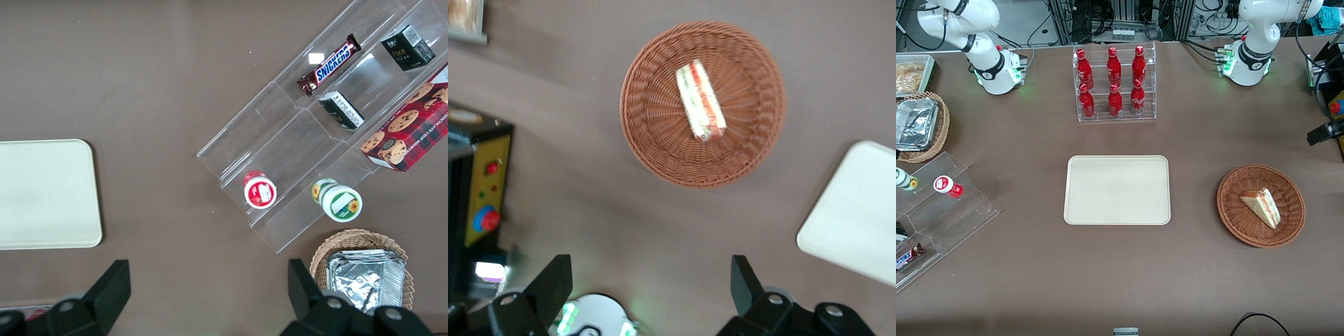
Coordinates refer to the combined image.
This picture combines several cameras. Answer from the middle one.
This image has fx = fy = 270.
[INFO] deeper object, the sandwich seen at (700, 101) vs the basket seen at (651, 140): the basket
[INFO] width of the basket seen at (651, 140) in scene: 293 mm
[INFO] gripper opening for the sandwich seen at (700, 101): 55 mm
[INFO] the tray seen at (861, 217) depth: 580 mm
